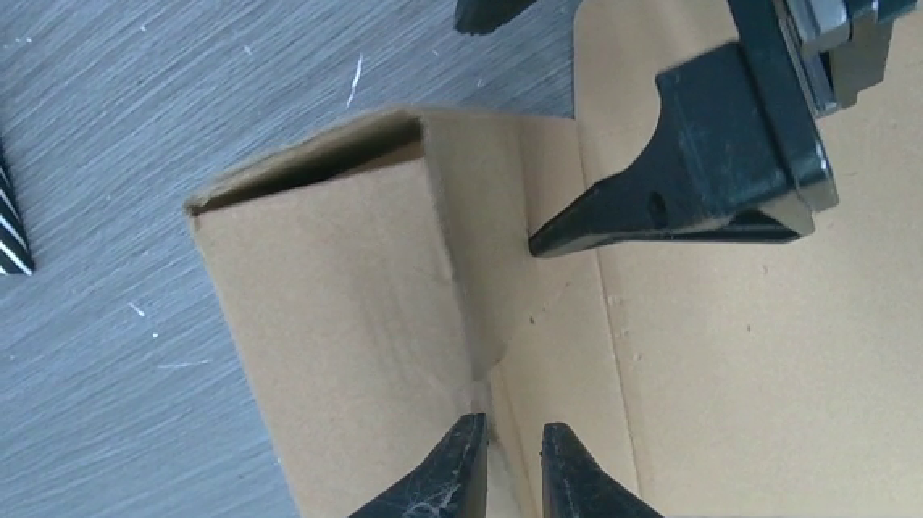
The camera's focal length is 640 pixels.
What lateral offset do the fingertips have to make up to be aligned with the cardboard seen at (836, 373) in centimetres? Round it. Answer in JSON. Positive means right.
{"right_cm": 16}

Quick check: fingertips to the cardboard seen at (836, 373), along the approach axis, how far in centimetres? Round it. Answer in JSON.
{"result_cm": 11}

